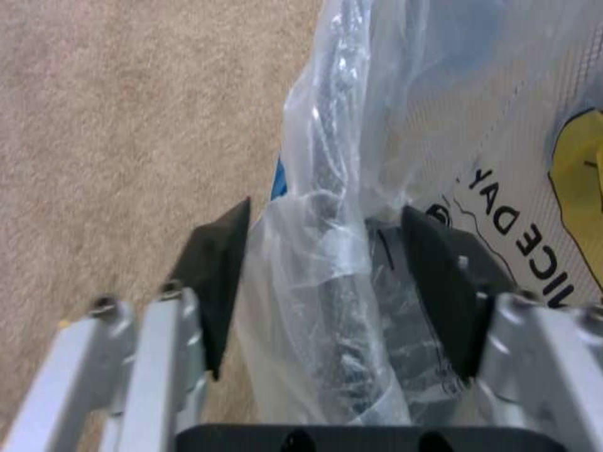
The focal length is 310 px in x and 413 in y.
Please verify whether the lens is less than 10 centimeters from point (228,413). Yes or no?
No.
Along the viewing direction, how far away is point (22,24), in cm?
Around 36.5 centimeters.
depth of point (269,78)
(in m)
Around 0.385 meters.
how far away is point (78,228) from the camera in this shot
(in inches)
Around 12.7 inches.
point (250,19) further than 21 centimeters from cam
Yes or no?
Yes.
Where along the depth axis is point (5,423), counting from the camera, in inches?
Around 10.6 inches.
